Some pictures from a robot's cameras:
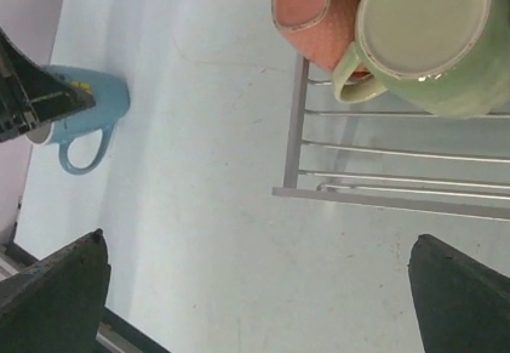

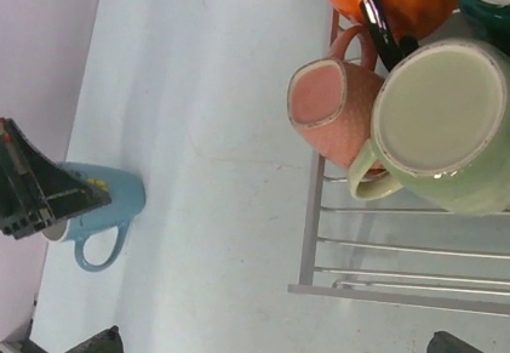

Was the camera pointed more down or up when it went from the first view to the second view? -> Up.
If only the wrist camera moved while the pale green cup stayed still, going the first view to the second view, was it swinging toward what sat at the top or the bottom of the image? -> The top.
